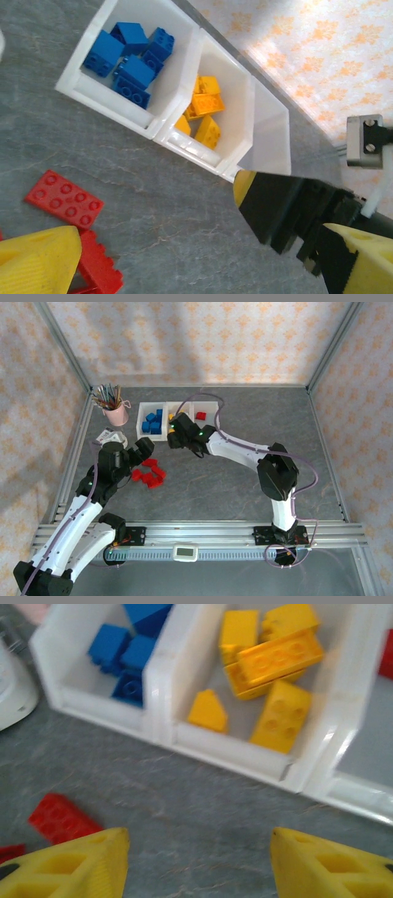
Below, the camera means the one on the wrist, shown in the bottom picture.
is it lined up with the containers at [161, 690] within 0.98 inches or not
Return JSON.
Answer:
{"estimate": false}
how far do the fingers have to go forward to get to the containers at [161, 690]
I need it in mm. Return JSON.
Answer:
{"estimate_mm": 105}
